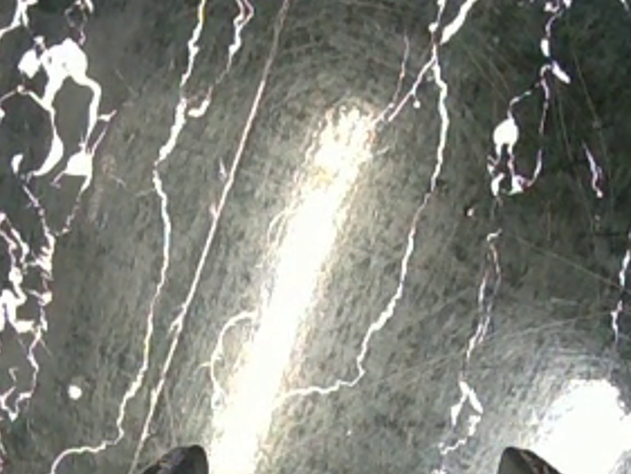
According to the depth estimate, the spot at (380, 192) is 0.24 metres from the camera.
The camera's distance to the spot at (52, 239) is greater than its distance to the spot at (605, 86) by 0.07 metres.
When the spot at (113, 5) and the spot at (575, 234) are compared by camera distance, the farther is the spot at (113, 5).
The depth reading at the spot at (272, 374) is 0.26 metres.
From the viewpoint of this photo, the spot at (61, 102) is 0.28 metres away.
